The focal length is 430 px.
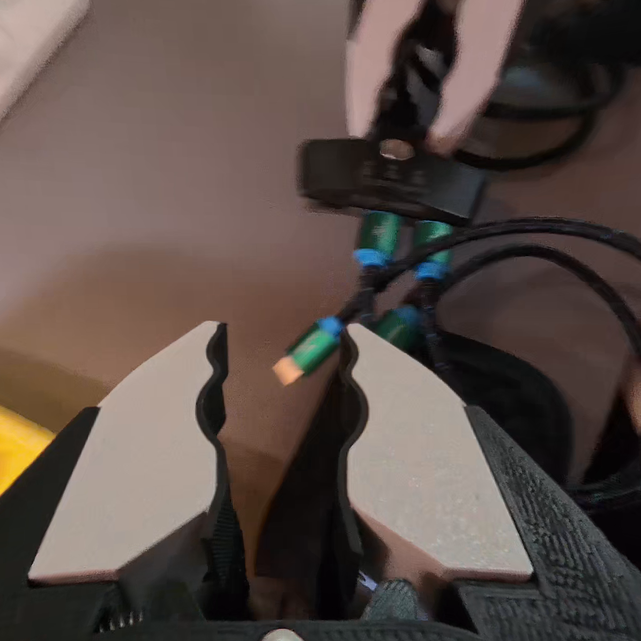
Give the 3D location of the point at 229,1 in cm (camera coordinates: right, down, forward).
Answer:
(-8.8, -28.4, 41.7)

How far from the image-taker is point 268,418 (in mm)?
254

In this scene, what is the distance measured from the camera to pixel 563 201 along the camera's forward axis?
0.947ft

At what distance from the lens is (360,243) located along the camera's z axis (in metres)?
0.223

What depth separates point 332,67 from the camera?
0.365 meters

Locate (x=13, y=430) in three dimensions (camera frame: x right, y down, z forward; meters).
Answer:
(-0.126, 0.046, 0.162)

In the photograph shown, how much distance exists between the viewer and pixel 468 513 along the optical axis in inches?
2.74

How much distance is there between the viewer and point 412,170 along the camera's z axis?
23.9cm

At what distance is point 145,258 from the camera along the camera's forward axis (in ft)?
1.031

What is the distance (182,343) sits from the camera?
0.367 ft

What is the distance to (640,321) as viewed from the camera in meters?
0.251

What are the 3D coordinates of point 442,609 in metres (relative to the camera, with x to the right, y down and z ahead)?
(0.018, 0.043, 0.062)
